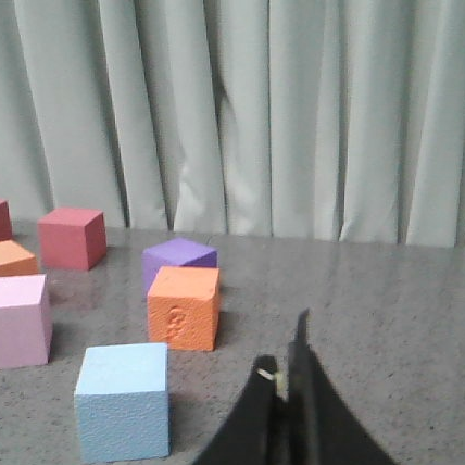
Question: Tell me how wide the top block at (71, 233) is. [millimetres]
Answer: 79 mm

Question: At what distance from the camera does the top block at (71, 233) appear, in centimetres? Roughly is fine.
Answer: 65 cm

